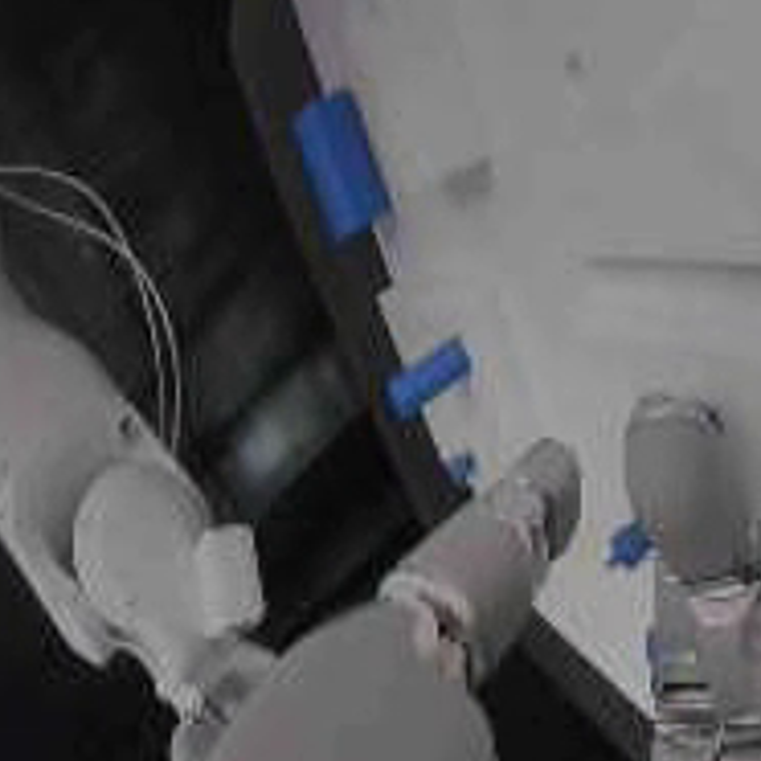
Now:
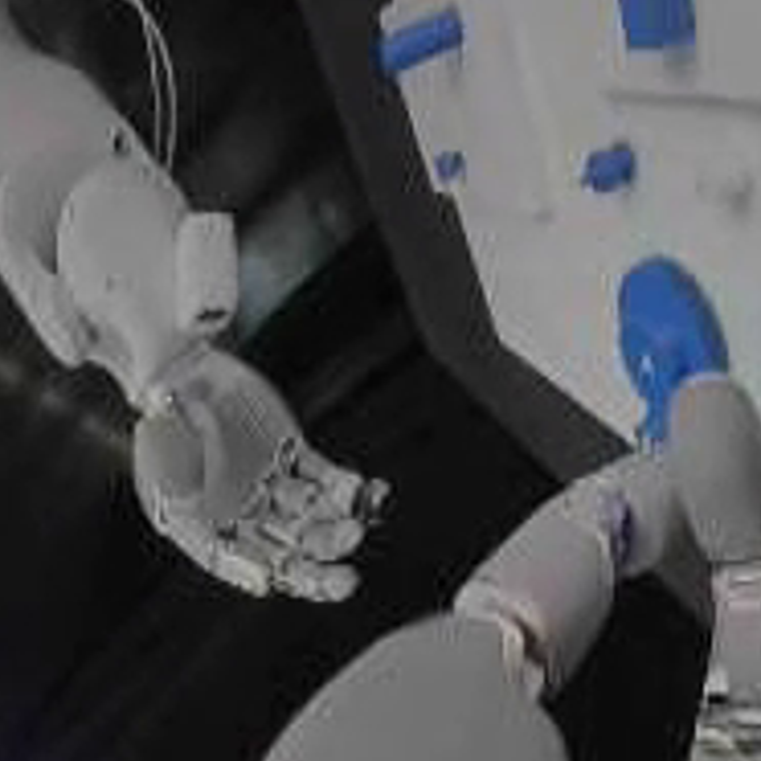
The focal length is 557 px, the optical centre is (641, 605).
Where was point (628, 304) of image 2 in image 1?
[661, 660]
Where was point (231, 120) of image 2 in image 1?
[231, 317]
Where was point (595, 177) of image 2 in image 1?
[625, 560]
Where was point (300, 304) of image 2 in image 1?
[306, 487]
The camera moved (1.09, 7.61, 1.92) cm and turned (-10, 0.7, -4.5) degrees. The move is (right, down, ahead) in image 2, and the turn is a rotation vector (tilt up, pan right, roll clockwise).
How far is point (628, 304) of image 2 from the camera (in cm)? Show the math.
Same point in image 1: (661, 660)
Lens distortion: too large to triangulate
Depth by eye ≈ 21.5 cm
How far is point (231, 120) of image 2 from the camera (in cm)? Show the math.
Same point in image 1: (231, 317)
Lens distortion: too large to triangulate
Depth by eye ≈ 67.0 cm
